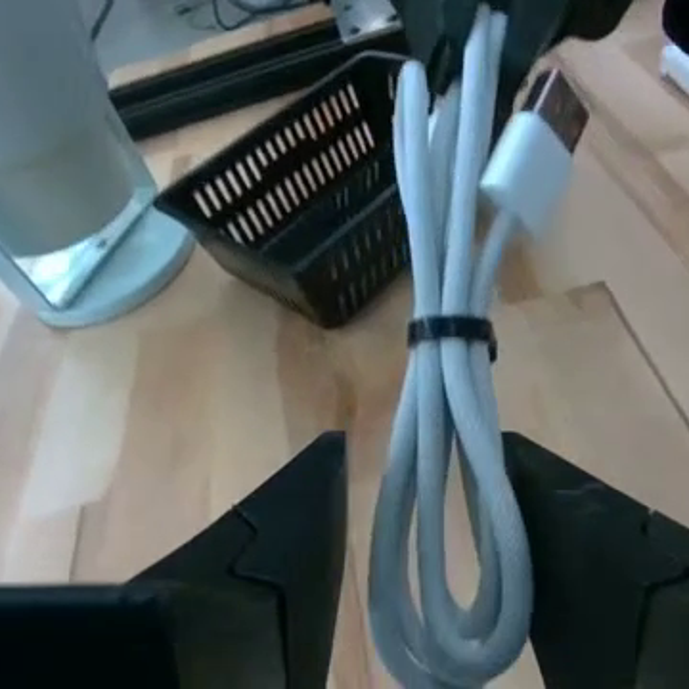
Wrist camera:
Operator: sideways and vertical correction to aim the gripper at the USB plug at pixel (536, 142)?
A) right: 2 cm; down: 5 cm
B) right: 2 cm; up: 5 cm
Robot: B)
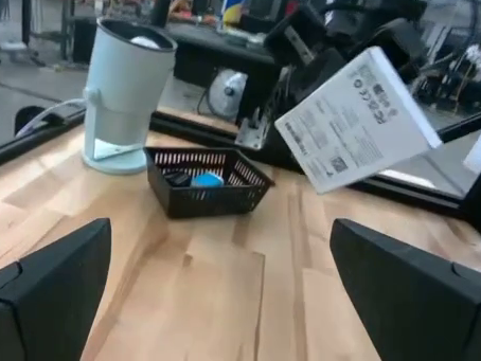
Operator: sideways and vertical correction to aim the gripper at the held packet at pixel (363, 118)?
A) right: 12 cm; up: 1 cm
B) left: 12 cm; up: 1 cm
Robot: A)
